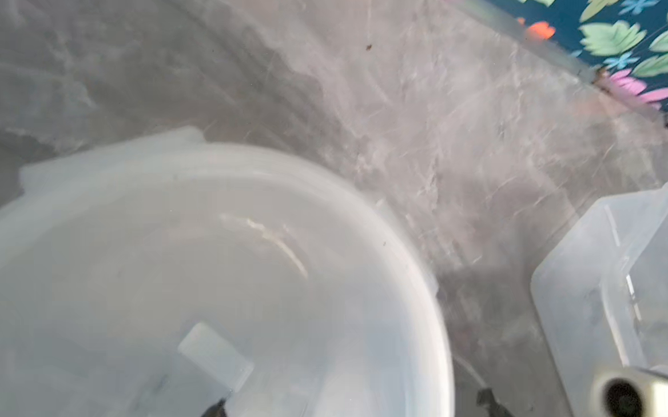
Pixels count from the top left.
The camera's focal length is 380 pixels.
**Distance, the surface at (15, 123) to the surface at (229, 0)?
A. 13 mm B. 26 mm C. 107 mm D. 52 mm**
C.

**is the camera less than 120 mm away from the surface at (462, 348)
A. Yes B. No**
B.

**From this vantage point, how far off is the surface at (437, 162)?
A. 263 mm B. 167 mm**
A.

